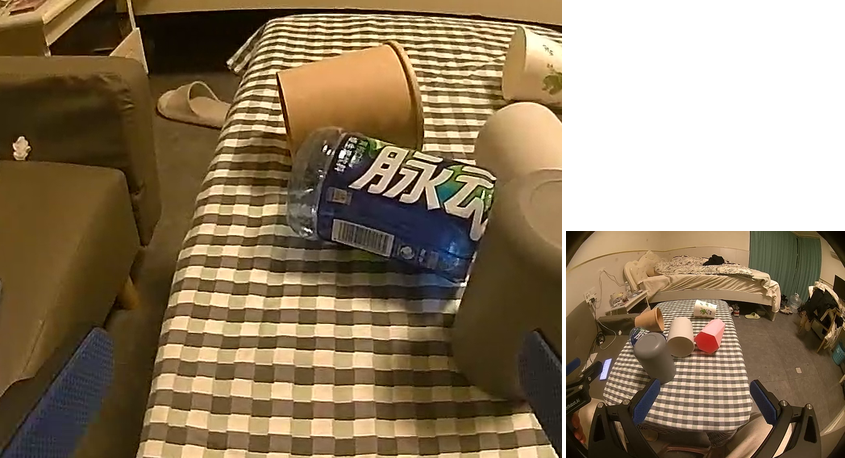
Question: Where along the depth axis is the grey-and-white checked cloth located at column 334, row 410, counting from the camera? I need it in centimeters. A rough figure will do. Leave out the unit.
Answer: 23

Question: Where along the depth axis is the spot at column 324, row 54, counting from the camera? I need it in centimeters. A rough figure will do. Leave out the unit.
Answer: 50

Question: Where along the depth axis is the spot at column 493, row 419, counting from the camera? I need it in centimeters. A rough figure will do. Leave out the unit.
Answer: 22

